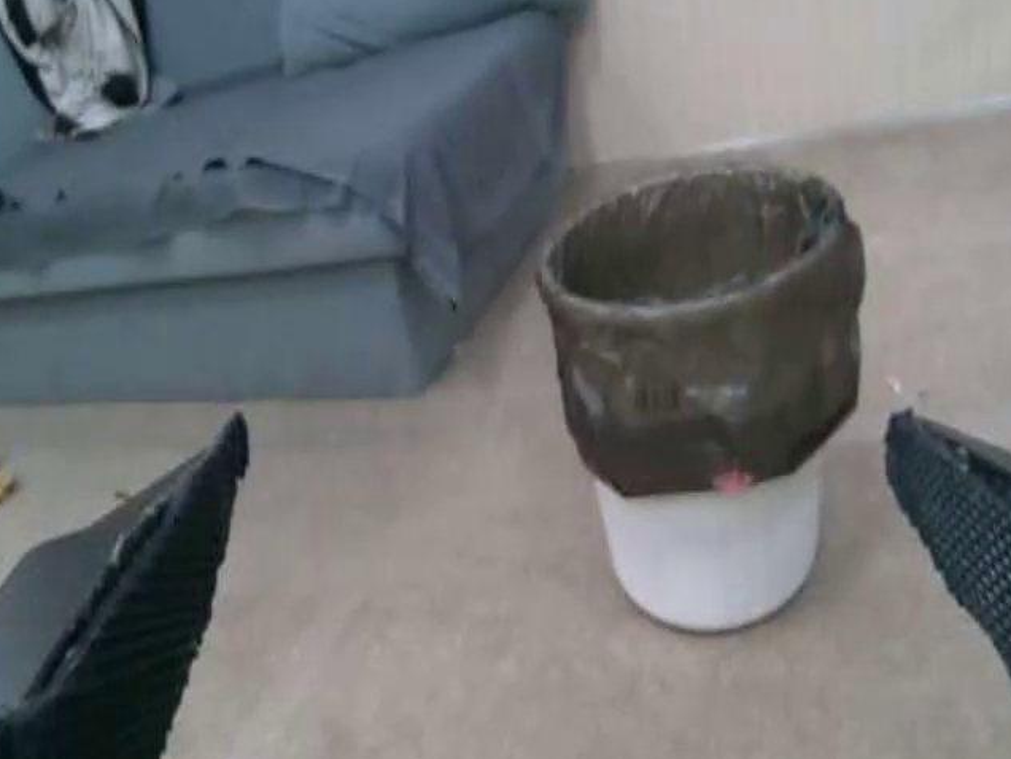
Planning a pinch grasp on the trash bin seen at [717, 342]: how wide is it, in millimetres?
roughly 230 mm
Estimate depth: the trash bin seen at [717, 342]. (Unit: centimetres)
Its depth is about 56.5 cm.
